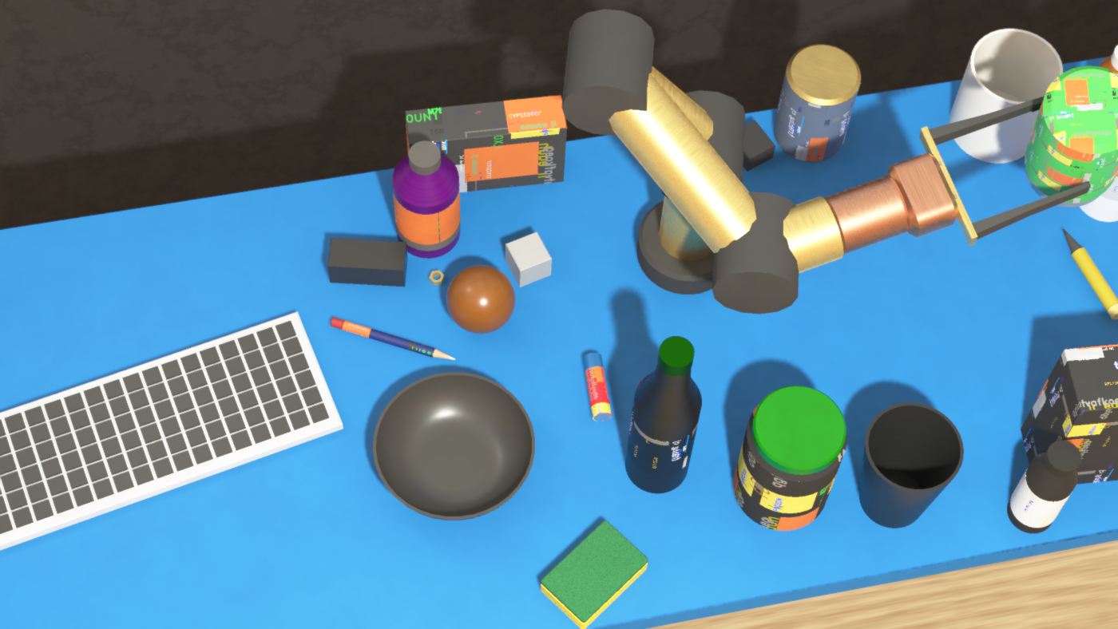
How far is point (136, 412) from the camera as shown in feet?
6.185

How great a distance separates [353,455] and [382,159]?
0.811 metres

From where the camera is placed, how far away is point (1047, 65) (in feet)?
6.653

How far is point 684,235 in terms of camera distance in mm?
1920

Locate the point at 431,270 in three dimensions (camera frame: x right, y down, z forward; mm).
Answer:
(-126, -43, 1987)

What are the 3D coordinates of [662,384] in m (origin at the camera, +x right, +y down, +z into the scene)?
(0.089, 0.060, 1.719)

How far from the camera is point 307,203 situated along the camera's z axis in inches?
79.52

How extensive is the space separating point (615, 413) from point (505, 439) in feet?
0.364

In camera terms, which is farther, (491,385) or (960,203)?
(491,385)

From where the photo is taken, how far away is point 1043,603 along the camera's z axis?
2.522 meters

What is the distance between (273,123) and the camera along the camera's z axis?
8.221ft

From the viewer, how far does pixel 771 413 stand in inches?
69.70

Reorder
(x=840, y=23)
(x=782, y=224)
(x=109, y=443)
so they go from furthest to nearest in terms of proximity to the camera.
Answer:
(x=840, y=23) → (x=109, y=443) → (x=782, y=224)

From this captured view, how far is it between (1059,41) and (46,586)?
5.164 feet

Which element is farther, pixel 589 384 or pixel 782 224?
pixel 589 384

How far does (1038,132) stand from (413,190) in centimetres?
57.8

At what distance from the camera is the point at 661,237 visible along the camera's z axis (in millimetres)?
1962
